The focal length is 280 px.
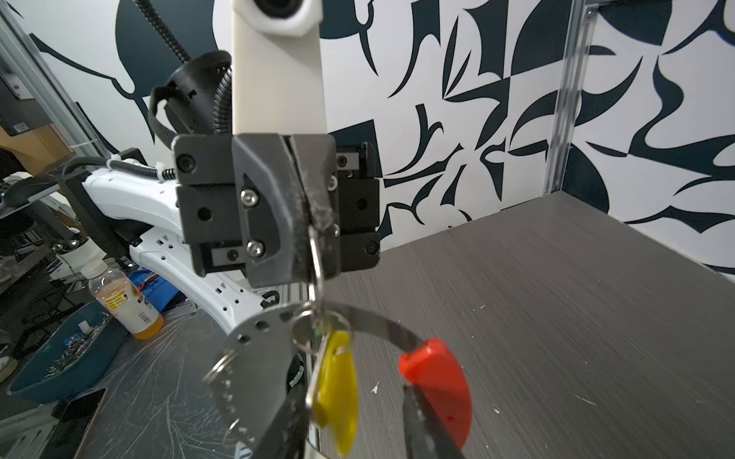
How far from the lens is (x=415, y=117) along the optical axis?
2.161 feet

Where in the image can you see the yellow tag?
(337,402)

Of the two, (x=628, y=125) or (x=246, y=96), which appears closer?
(x=246, y=96)

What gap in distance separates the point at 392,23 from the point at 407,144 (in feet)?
0.75

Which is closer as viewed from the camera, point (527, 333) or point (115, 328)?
point (527, 333)

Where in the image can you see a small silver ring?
[316, 264]

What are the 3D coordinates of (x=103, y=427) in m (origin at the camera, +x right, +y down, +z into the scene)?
(-0.482, 0.340, 0.478)

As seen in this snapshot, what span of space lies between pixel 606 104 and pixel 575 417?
0.61 meters

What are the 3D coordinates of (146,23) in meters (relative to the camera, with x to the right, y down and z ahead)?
(-0.376, -0.328, 0.472)

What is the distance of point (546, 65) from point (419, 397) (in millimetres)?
816

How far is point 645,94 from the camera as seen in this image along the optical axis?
568 mm

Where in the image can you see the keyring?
(377, 328)

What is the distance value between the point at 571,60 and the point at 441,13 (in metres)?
0.33

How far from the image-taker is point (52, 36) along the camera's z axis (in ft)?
1.48

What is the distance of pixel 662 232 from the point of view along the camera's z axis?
0.59 m

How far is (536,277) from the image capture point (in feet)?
1.85

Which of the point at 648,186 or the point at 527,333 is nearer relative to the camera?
the point at 527,333

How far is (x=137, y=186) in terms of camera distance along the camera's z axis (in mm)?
328

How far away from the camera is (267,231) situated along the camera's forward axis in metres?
0.12

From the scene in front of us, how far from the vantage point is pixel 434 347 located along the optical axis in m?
0.09
